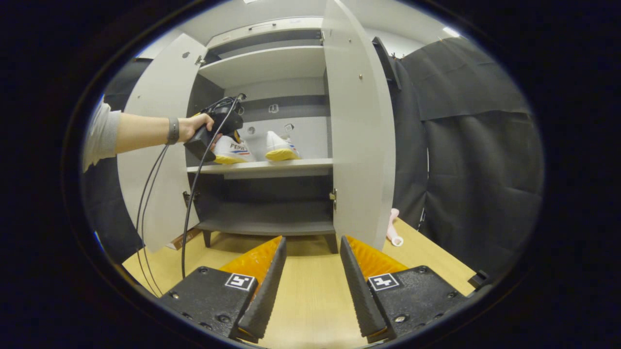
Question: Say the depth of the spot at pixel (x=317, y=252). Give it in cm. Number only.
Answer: 44.5

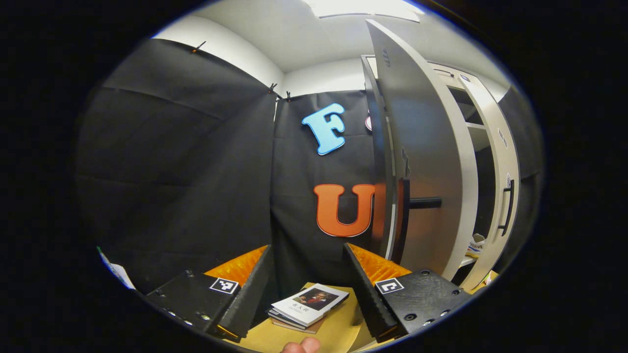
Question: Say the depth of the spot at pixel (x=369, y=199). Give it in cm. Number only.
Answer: 65.5

